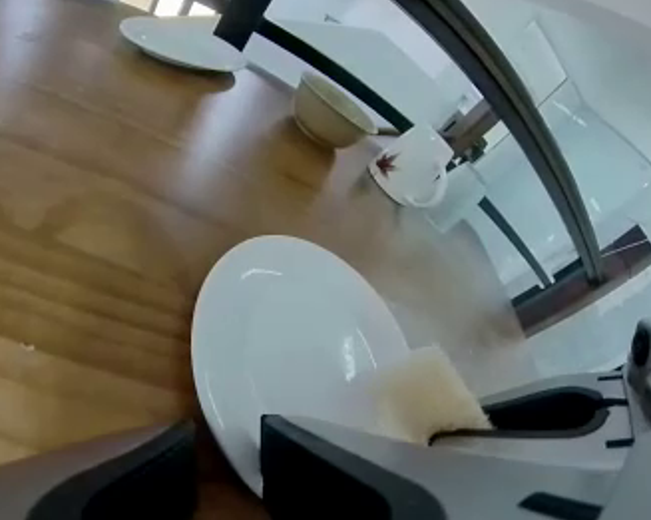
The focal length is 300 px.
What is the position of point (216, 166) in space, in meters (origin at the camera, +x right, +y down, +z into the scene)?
(-0.074, -0.068, 0.198)

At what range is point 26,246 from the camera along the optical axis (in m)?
0.082

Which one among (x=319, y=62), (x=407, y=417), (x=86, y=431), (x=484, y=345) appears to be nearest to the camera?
(x=86, y=431)

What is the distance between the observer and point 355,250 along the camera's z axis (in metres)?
0.265

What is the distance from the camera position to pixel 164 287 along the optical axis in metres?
0.121

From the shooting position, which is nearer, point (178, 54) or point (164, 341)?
point (164, 341)

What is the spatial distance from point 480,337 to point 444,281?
8.6 centimetres

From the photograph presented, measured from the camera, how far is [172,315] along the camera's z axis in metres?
0.116

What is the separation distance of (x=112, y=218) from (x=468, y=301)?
0.427m

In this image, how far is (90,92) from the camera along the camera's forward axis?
15.3cm

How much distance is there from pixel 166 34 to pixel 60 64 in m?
0.164

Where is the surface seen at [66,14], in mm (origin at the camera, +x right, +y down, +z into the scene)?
(-244, -275, 190)

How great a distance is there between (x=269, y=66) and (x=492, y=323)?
1.770ft

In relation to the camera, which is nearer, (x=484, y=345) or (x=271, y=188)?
(x=271, y=188)

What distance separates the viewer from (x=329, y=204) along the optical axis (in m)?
0.279

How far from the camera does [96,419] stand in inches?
2.88

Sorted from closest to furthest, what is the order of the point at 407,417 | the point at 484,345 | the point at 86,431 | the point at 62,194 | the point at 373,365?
1. the point at 86,431
2. the point at 62,194
3. the point at 407,417
4. the point at 373,365
5. the point at 484,345

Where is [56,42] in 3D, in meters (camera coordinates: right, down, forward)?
(-0.208, -0.198, 0.157)

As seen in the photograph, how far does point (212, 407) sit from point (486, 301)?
0.497 metres

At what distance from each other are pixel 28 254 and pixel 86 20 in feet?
1.022

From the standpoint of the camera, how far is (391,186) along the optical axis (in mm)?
409

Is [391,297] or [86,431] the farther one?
[391,297]

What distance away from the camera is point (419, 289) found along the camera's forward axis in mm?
315
